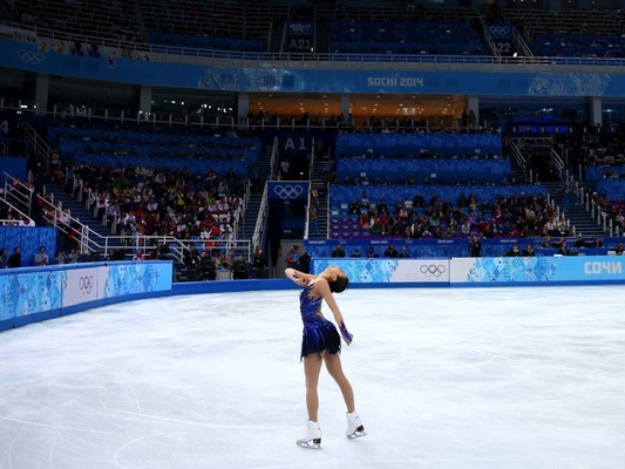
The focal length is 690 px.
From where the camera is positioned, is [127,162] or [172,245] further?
[127,162]

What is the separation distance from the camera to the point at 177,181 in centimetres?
3053

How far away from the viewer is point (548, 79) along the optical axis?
42.0m

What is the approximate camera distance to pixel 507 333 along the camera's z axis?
12.0 meters

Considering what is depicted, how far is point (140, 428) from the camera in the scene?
6.01 metres

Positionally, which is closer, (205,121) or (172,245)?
(172,245)

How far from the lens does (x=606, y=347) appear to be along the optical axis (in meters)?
10.2

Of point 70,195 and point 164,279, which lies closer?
point 164,279

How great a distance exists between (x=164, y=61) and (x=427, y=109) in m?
17.3

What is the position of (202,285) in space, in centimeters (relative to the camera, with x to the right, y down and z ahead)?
(-351, 162, 2202)

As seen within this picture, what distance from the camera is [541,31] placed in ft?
162

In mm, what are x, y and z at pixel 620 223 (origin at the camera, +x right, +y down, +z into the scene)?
(13290, -480, 29709)

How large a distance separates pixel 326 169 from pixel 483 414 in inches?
1162

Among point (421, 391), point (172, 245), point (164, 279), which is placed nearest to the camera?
point (421, 391)

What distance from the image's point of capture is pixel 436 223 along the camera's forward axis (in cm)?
2826

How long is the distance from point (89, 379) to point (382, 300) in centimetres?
1153

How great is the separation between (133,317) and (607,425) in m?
11.0

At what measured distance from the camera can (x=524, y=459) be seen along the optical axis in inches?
201

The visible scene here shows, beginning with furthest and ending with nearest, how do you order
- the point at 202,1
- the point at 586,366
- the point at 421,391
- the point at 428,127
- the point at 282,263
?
the point at 202,1 → the point at 428,127 → the point at 282,263 → the point at 586,366 → the point at 421,391

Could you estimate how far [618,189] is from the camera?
3322 centimetres

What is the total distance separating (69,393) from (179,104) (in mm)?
38001

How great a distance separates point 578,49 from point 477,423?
46.3 meters

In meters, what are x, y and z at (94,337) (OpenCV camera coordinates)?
(-3.71, 1.74, 11.75)
